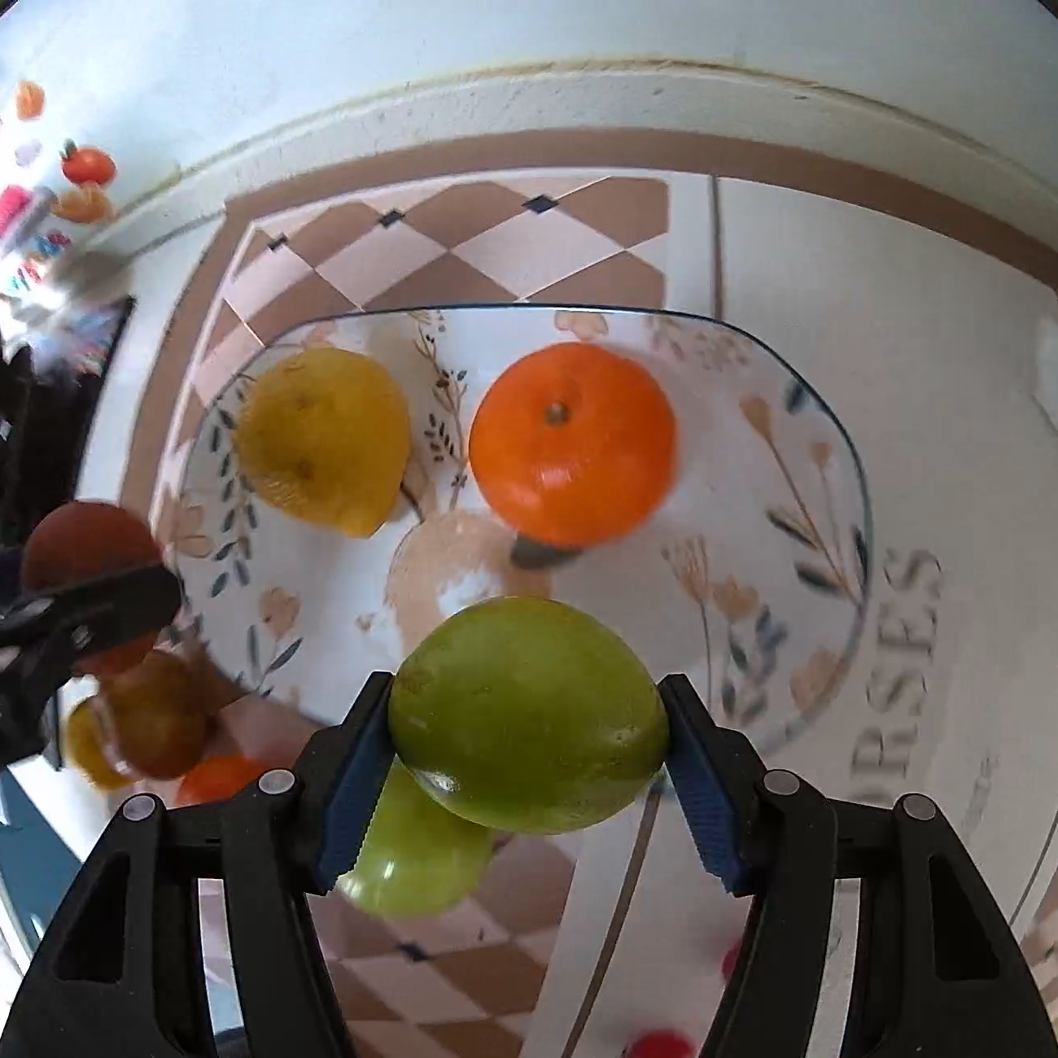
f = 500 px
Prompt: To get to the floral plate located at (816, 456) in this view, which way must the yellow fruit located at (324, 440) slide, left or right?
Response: right

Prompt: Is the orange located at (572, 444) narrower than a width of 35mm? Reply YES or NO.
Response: NO.

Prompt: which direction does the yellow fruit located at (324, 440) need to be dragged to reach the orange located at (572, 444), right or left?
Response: right

